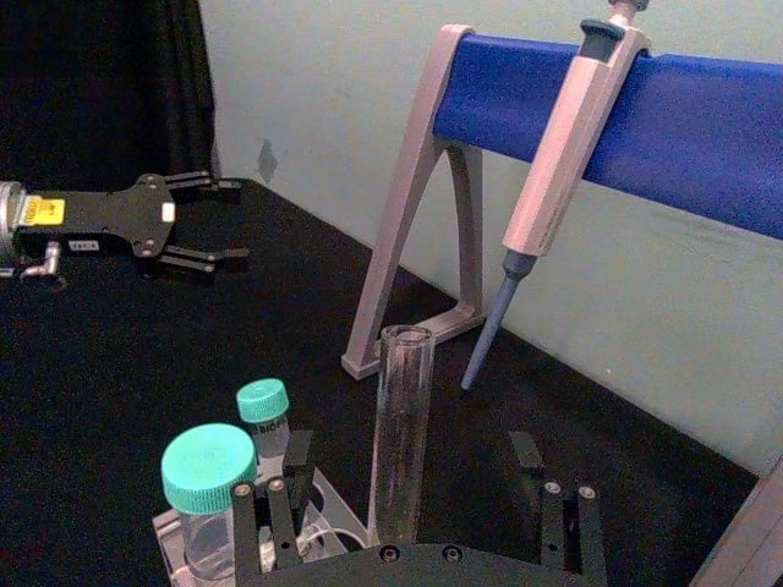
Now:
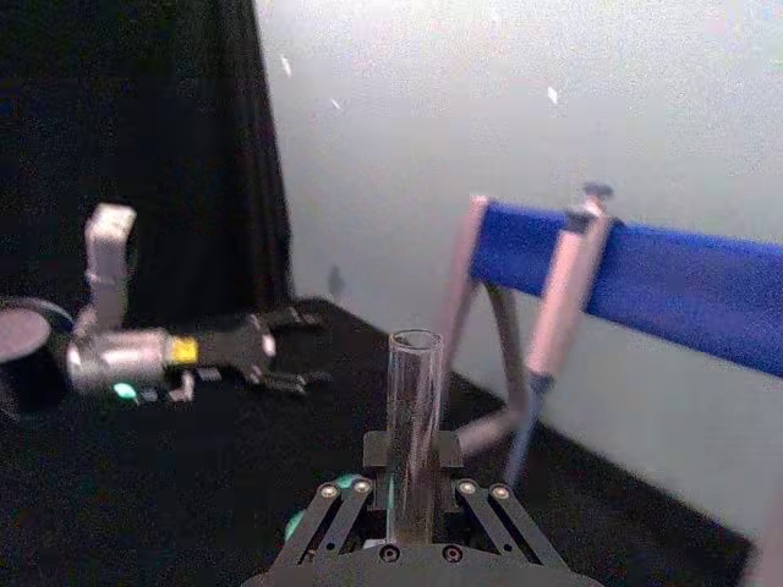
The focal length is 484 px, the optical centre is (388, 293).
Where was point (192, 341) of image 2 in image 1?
[58, 200]
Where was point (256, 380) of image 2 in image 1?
[147, 254]
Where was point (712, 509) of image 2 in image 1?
[674, 416]
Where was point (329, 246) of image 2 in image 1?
[260, 116]
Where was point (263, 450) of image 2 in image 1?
[169, 347]
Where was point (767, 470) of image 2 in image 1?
[745, 376]
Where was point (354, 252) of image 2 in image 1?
[289, 123]
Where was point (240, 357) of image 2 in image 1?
[126, 225]
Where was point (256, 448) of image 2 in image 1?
[160, 344]
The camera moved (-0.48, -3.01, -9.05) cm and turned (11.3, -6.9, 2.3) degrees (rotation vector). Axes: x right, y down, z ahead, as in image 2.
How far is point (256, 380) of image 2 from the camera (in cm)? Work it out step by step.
In image 1: (147, 254)
Lens distortion: small
Without the rotation = (147, 254) rotated by (-11.3, 6.9, -2.3) degrees = (216, 358)
Disparity in x = 216 - 256 = -40 px
Pixels from centre = 216 - 388 = -172 px
Depth = (focal length × move right - pixels from centre × move ahead) / disparity = (484 × (-0.48) - (-172) × (-9.05)) / (-40) = (-232.32 - 1556.6) / (-40) = -1788.92 / (-40) = 44.7 cm
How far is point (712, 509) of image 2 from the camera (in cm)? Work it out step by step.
In image 1: (674, 416)
Lens distortion: small
Without the rotation = (674, 416) rotated by (-11.3, 6.9, -2.3) degrees = (794, 526)
Disparity in x = 794 - 712 = 82 px
Pixels from centre = 794 - 388 = 406 px
Depth = (focal length × move right - pixels from centre × move ahead) / disparity = (484 × (-0.48) - 406 × (-9.05)) / 82 = (-232.32 - (-3674.3)) / 82 = 3441.98 / 82 = 42.0 cm
